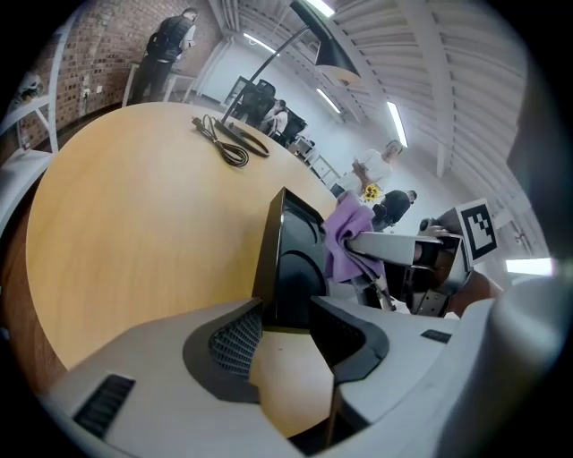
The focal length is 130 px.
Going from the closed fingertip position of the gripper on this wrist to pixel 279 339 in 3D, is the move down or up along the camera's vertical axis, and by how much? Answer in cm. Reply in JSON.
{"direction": "down", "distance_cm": 7.0}

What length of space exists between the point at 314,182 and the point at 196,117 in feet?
1.748

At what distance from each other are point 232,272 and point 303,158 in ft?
17.332

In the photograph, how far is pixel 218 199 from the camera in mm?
187

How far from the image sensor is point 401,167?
262.5 centimetres

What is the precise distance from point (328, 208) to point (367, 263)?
38.6 cm

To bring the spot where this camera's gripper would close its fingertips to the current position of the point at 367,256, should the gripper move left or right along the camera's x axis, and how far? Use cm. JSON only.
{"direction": "right", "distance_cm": 8.4}

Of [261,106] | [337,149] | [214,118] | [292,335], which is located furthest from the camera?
[337,149]

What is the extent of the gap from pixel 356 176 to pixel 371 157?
267mm

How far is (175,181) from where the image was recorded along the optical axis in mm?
155

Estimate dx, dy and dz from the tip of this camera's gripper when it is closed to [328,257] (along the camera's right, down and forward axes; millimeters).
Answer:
(45, -14, 58)

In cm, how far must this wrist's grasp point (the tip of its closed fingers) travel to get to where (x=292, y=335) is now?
7.7

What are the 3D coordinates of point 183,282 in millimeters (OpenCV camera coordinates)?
(-94, 52, 103)

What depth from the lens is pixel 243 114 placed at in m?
1.516

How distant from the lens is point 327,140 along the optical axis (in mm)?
4108

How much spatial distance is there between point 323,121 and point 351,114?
966 millimetres

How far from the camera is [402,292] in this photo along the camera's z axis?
0.469 feet

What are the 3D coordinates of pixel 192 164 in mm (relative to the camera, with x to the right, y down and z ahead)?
(-159, -106, 193)

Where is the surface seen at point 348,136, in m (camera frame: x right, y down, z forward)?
(1.954, -2.833, 3.608)

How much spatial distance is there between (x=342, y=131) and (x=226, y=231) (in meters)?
5.113

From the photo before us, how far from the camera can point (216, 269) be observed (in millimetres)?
130

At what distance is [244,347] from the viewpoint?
0.245 ft

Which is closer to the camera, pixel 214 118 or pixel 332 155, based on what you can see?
pixel 214 118

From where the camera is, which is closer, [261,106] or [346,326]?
[346,326]

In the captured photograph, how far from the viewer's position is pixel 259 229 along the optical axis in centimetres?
20.5

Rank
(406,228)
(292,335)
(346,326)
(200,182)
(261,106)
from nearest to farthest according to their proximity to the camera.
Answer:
(346,326) → (292,335) → (200,182) → (261,106) → (406,228)

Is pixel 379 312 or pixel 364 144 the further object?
pixel 364 144
